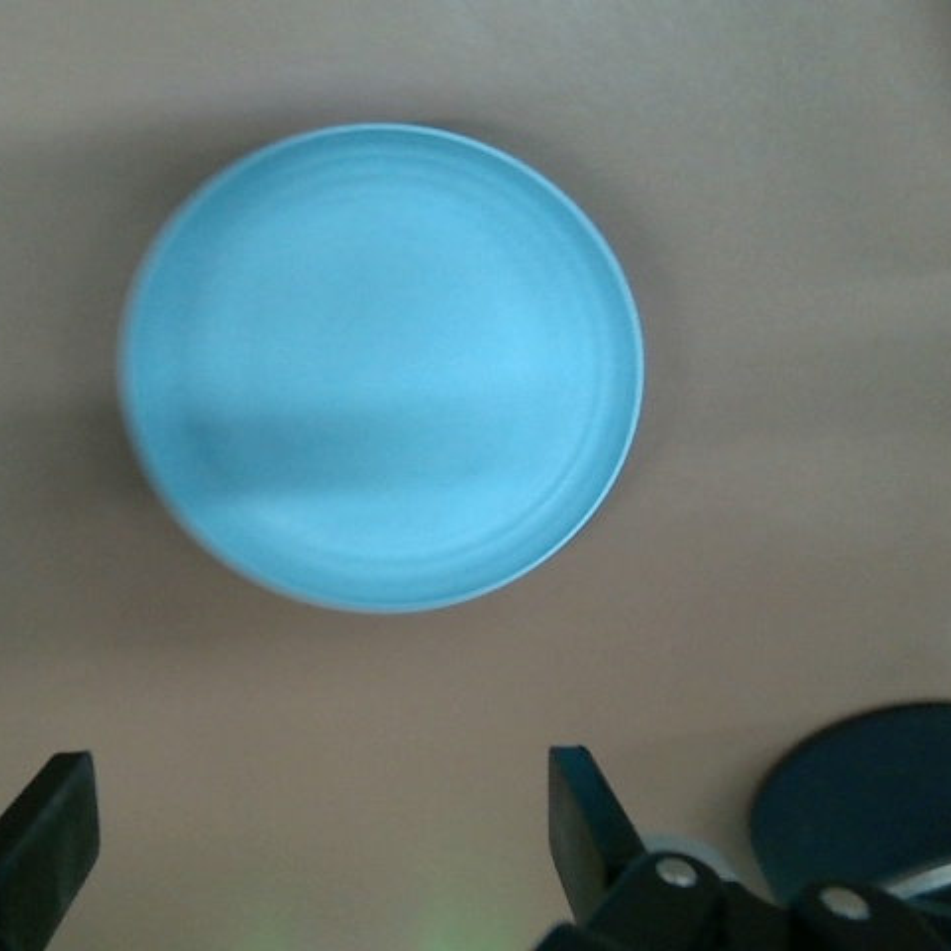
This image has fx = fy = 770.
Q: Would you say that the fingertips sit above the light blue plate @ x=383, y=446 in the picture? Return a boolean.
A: False
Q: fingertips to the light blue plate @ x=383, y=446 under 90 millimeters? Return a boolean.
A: False
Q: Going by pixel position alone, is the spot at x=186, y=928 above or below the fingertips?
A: Below
